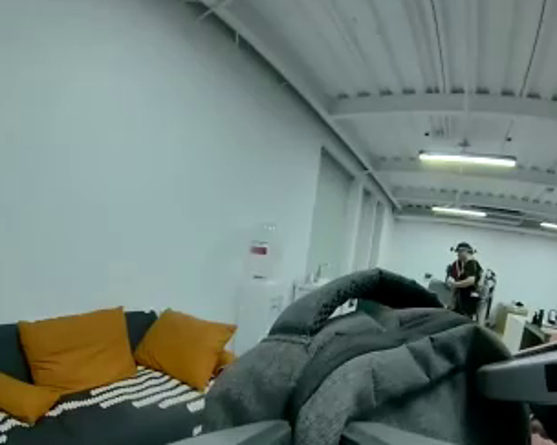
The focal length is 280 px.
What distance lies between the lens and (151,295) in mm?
1951

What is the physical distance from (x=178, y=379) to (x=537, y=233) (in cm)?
718.7

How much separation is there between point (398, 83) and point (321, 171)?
5.352 ft

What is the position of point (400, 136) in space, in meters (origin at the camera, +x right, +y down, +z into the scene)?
(1.877, -1.434, 4.206)

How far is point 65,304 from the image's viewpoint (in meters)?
1.461

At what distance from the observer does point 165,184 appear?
6.870 ft

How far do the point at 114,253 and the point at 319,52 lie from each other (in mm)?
2746

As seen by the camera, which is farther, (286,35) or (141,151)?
(286,35)

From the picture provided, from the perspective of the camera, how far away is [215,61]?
2.424 metres

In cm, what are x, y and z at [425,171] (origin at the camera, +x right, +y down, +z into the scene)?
(266.6, -104.4, 477.8)

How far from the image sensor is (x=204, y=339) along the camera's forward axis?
1.560 m

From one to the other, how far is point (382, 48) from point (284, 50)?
0.978m

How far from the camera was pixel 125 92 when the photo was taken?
71.14 inches

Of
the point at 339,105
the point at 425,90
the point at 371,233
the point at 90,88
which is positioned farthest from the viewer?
the point at 371,233

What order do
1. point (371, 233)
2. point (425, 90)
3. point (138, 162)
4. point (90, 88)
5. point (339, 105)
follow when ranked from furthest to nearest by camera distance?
1. point (371, 233)
2. point (339, 105)
3. point (425, 90)
4. point (138, 162)
5. point (90, 88)

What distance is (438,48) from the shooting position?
2.338 meters

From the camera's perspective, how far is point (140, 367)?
5.074ft

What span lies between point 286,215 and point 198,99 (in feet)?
5.270

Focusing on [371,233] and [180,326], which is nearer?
[180,326]

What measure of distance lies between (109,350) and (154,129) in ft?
4.985

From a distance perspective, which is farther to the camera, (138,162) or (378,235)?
(378,235)

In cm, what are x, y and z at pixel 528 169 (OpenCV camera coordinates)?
(410.3, -113.6, 367.9)

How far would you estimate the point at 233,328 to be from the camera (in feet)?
5.352
